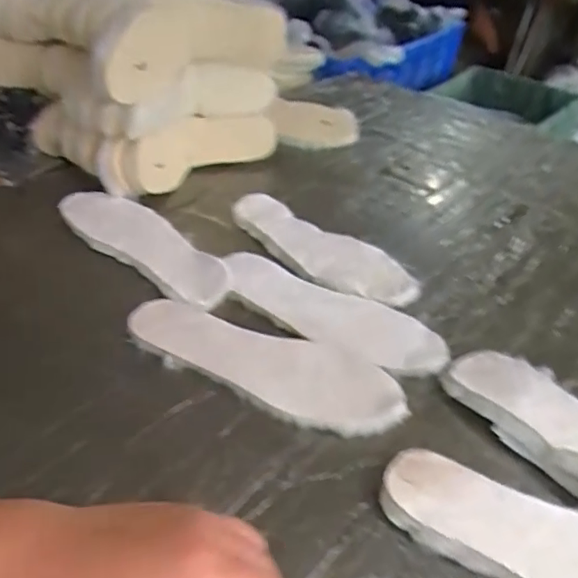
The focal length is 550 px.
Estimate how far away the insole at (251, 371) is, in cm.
53.8
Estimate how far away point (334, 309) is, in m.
0.596
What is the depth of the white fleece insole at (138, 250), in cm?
66.8
